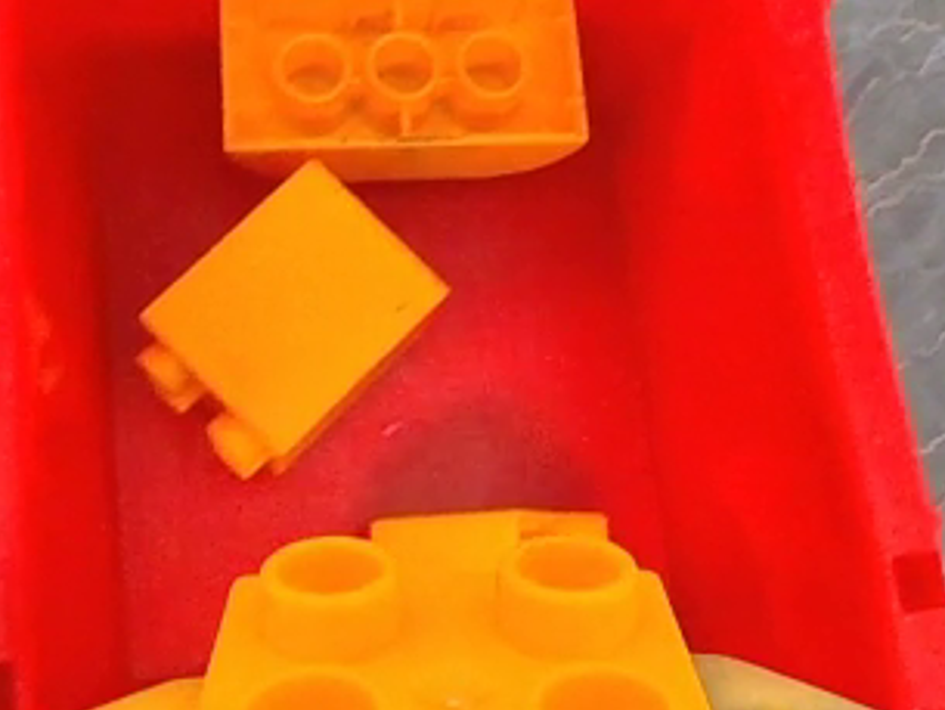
If y increases upward from the bottom of the image, is the y of the orange-yellow lego at (364, 79) minus the y of the orange-yellow brick at (289, 314) positive or negative? positive
Calling sorted(objects, key=lambda o: o.y) on pixel coordinates with y pointing down, which is last, the orange-yellow brick at (289, 314) or the orange-yellow lego at (364, 79)? the orange-yellow brick
After exchanging the two side halves of this picture, would the left half contain the part of the red tray at (652, 351)? yes
